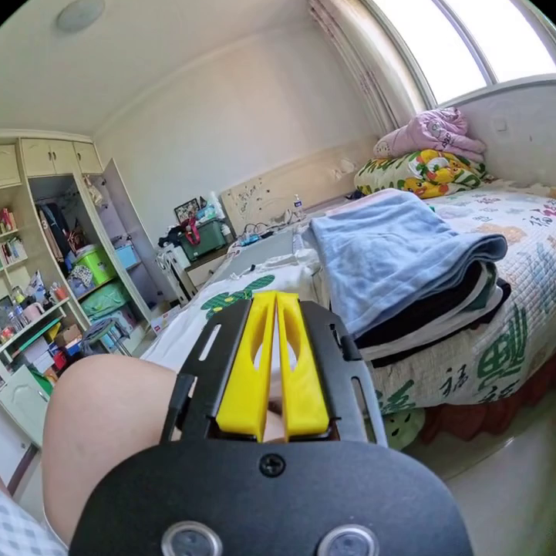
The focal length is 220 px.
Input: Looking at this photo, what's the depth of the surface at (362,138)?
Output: 9.0ft
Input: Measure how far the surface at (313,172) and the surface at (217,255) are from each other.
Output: 5.8ft
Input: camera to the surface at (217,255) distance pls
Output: 8.9ft
